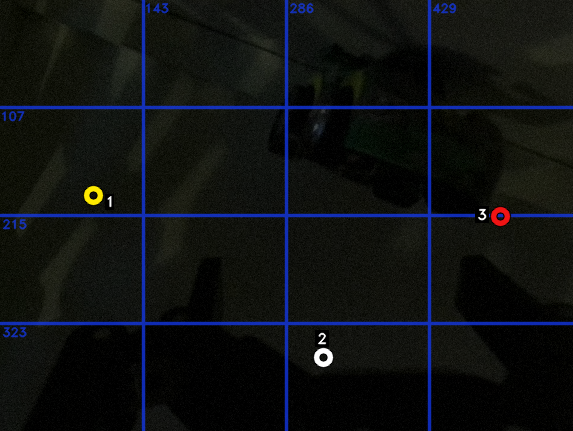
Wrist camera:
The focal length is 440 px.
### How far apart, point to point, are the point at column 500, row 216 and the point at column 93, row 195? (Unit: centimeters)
The distance from the point at column 500, row 216 to the point at column 93, row 195 is 21.6 centimetres.

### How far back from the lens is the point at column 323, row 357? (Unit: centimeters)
The point at column 323, row 357 sits 24.3 centimetres from the camera.

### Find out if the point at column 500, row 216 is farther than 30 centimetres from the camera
nope

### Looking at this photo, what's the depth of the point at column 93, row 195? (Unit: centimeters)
In camera coordinates, the point at column 93, row 195 has a depth of 23.2 centimetres.

